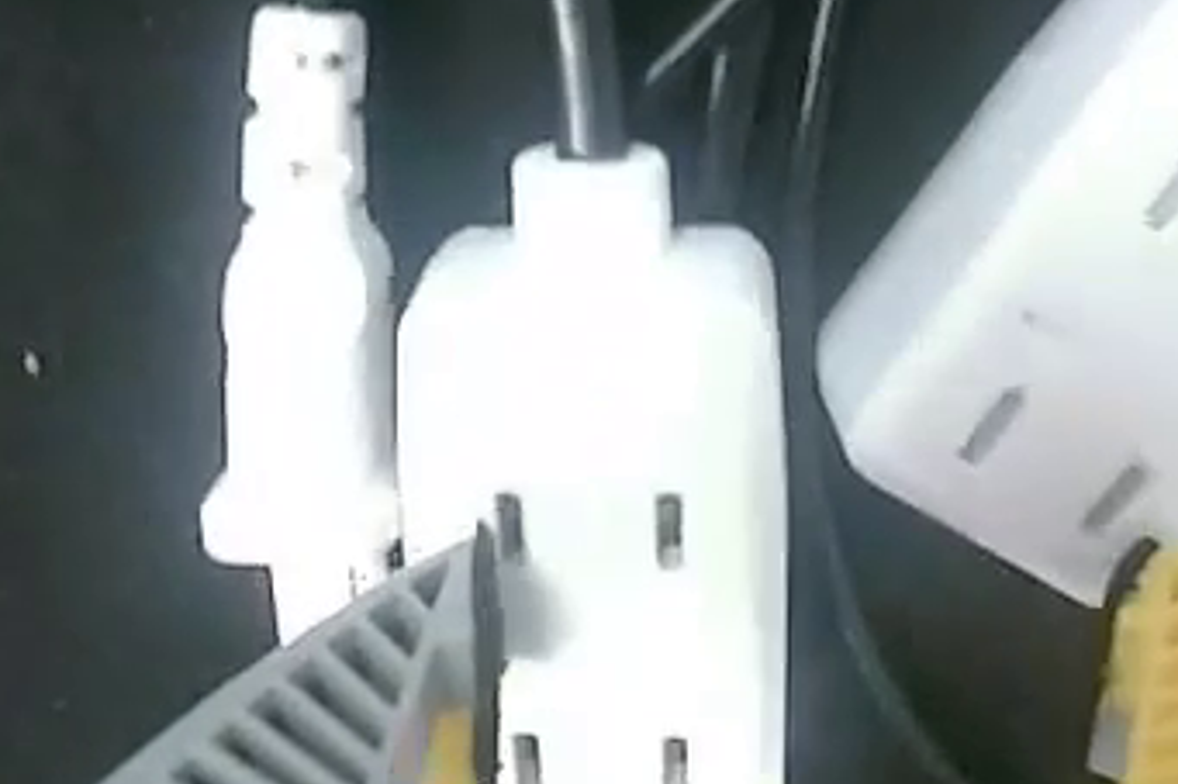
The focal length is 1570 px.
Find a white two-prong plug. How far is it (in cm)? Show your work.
Position in the image: (302, 505)
Opposite edges: (226, 324), (388, 324)
Span in pixels = 388 - 226 = 162 px
Real span ~ 1.3 cm
Depth = focal length * real span / span in pixels = 1570 * 1.3 / 162 = 12.6 cm
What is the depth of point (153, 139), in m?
0.12
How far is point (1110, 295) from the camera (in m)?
0.11
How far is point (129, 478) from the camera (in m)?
0.14
